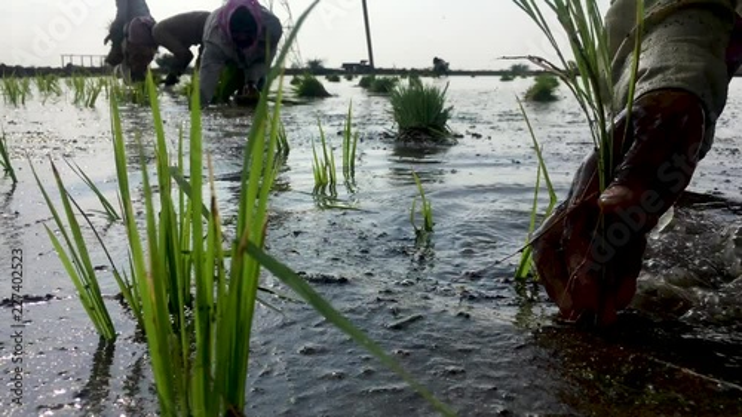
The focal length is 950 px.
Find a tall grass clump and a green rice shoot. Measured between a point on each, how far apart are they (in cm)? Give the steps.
Tall grass clump: at (76, 255), depth ≈ 106.0 cm
Green rice shoot: at (423, 212), depth ≈ 150.8 cm
Offset across the image ≈ 41.5 cm
Depth offset = 150.8 - 106.0 = 44.8 cm
Total distance = sqrt(offset across the image^2 + depth offset^2) = sqrt(41.5^2 + 44.8^2) = 61.1 cm
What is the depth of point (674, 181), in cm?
104.4
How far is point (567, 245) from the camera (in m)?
1.104
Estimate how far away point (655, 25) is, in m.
1.170
